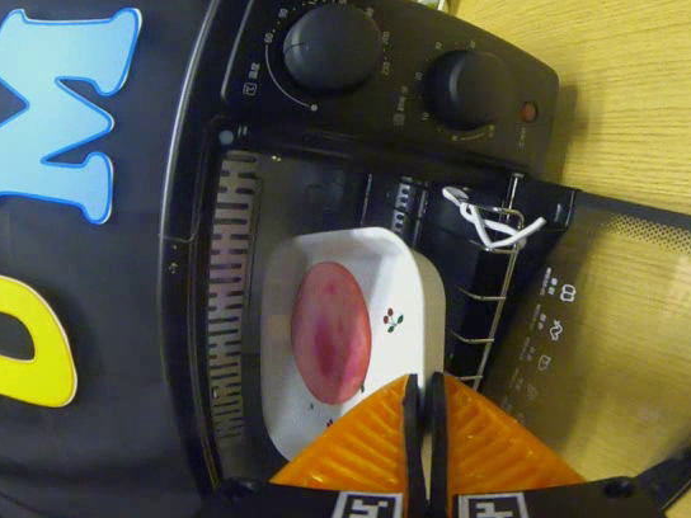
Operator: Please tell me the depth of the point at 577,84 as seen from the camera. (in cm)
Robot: Approximately 18.5cm.
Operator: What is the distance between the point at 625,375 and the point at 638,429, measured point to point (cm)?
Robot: About 3.5cm.
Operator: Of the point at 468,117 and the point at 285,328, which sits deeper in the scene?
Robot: That's the point at 285,328.
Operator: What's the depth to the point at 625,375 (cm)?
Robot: It's about 16.1cm away.
